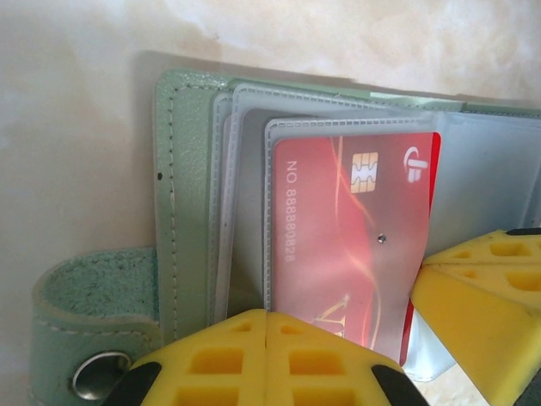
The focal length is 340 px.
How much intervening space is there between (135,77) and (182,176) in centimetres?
2.4

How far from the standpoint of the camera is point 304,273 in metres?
0.094

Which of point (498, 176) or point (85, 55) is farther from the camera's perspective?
point (498, 176)

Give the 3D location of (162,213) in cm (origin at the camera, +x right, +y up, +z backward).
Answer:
(-2.5, -0.2, -7.6)

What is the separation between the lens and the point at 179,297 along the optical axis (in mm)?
81

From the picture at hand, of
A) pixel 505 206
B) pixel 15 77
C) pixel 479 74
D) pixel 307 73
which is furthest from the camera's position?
pixel 505 206

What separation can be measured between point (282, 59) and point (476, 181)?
0.295ft

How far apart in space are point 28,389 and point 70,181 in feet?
0.164

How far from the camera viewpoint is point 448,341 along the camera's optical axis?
0.341 feet

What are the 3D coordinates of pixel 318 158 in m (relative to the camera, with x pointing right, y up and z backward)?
(0.012, 0.011, -0.088)

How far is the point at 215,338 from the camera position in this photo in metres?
0.073

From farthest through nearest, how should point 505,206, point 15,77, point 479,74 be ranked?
1. point 505,206
2. point 479,74
3. point 15,77

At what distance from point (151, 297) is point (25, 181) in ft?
0.120

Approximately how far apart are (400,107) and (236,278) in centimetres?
6.9

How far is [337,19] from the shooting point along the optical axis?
9.2cm

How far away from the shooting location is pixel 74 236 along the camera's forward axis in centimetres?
7.4

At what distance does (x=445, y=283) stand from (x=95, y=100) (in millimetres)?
108

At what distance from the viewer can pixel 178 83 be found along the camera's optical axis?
73 millimetres

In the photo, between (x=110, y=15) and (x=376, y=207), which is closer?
(x=110, y=15)

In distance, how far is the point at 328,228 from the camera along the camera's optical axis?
0.094 m

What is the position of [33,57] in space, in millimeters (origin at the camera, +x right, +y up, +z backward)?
(-46, 28, -64)

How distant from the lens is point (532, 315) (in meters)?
0.083
